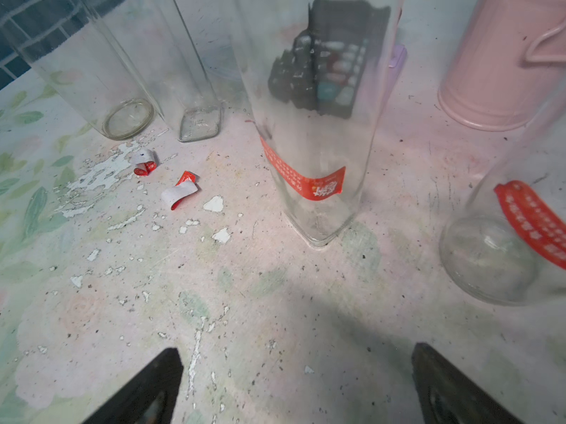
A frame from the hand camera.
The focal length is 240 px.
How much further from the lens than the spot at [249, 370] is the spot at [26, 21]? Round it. 5 cm
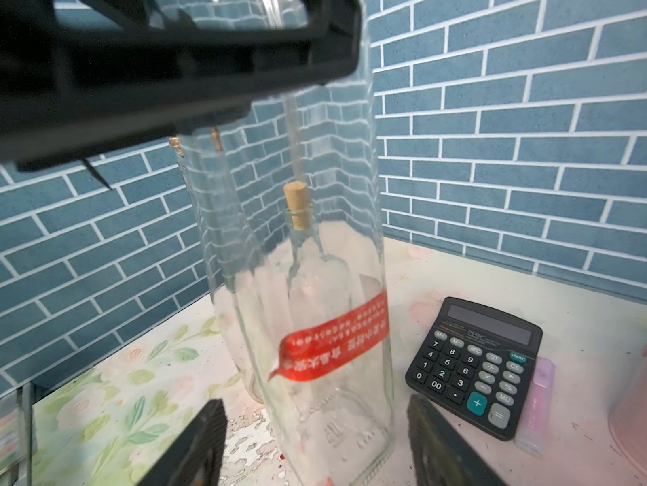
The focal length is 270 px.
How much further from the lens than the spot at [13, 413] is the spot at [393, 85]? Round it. 19 cm
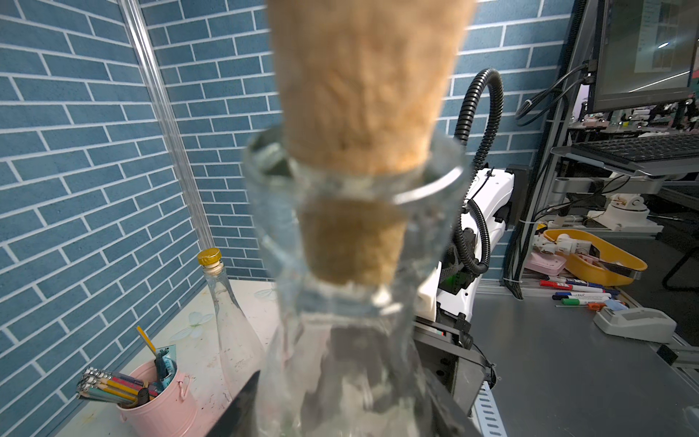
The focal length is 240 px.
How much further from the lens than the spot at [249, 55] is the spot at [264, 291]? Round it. 22 cm
